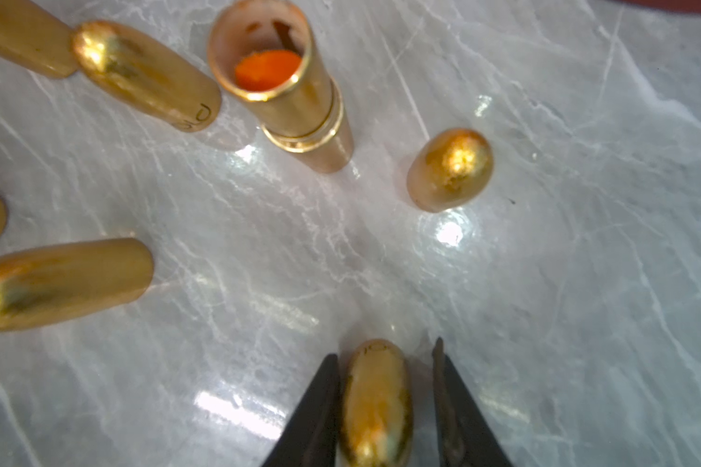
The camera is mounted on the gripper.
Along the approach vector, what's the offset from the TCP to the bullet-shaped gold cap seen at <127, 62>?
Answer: 18 millimeters
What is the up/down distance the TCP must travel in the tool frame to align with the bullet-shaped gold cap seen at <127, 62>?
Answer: up: 80 millimeters
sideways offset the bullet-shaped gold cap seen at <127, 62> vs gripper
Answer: left: 63 millimeters
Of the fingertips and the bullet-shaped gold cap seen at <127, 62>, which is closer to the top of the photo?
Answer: the bullet-shaped gold cap seen at <127, 62>
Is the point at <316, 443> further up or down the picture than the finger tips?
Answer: down
